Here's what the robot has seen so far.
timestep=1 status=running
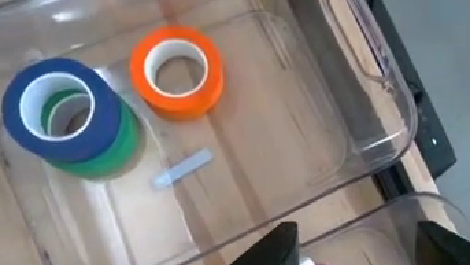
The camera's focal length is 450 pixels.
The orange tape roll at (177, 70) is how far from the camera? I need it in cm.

35.3

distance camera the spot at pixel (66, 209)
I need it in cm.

33.2

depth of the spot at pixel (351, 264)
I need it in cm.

31.4

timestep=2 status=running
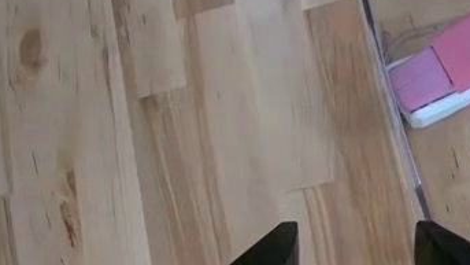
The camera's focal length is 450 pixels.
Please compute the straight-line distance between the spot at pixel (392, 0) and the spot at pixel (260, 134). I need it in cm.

12.5

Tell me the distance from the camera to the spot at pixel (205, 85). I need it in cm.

31.4

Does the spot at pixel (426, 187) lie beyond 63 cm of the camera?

no

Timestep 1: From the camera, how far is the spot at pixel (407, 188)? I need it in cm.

30.9

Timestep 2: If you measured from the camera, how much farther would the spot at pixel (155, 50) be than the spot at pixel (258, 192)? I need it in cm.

4.4

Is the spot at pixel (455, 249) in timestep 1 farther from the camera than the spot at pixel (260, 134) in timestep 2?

no

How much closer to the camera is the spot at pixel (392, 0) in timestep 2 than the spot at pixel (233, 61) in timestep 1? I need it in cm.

6.4

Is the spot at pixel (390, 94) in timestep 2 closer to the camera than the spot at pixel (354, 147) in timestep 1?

yes

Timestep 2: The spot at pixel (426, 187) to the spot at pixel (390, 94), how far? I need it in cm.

6.4

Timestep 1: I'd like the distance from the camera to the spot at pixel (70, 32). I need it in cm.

36.3

